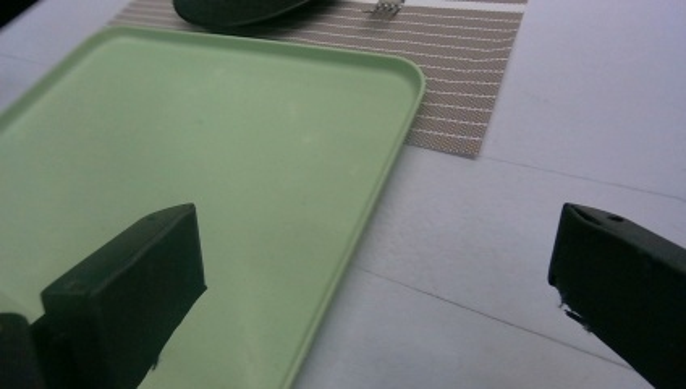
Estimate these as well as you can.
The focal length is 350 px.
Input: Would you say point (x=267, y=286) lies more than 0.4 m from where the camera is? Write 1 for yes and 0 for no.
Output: 0
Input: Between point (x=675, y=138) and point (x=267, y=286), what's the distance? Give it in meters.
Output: 0.244
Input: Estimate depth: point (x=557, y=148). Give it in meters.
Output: 0.209
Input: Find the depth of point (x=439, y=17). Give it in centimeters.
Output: 29.5
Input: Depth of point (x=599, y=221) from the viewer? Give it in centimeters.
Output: 7.7
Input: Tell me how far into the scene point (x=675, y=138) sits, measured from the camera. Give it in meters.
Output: 0.197
